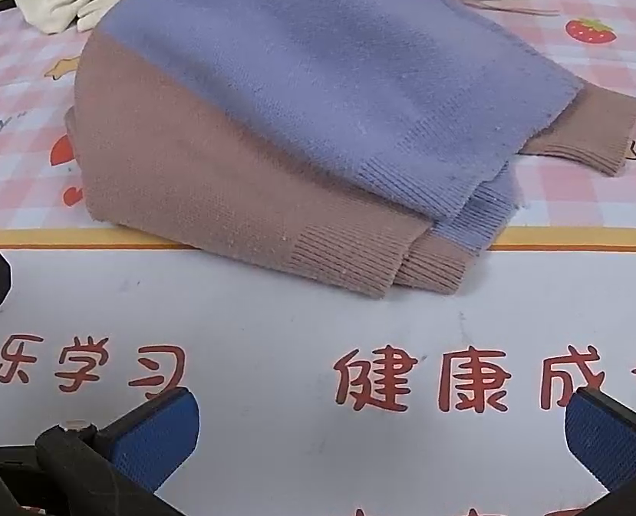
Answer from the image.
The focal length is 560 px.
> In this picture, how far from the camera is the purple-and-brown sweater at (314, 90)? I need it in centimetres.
24.6 centimetres
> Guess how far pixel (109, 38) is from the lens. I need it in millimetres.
261 millimetres
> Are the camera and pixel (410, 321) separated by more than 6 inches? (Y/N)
Y
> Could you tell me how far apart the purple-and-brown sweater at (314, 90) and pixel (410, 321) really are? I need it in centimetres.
10.9 centimetres
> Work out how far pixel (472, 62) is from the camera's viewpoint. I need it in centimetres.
24.9 centimetres
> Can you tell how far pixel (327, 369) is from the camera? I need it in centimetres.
20.9 centimetres
